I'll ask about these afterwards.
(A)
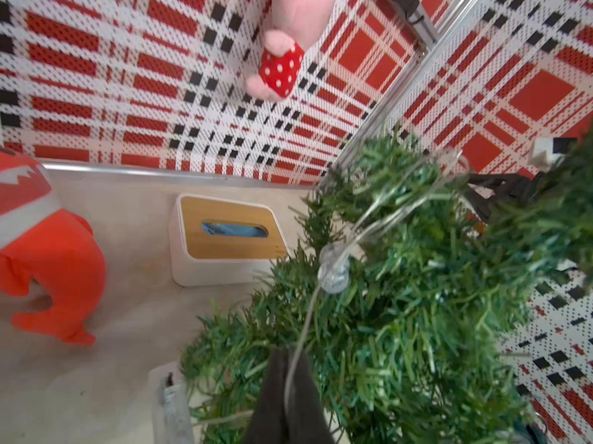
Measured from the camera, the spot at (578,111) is 0.496 m away.
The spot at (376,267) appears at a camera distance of 0.134 m.
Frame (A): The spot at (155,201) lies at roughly 0.422 m from the camera.
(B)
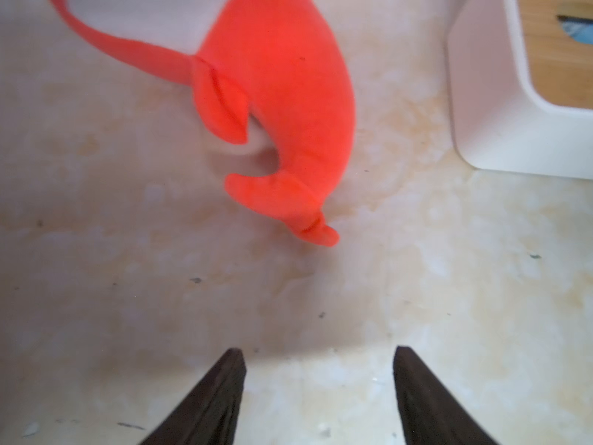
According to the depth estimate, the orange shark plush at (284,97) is 0.128 m from the camera.
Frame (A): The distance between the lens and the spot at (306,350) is 0.132 m.
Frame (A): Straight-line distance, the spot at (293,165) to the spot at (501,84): 0.507 m.
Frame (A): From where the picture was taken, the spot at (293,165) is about 0.737 m away.
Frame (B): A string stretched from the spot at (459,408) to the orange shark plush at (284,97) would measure 0.133 m.
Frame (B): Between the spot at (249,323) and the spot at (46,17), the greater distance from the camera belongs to the spot at (46,17).
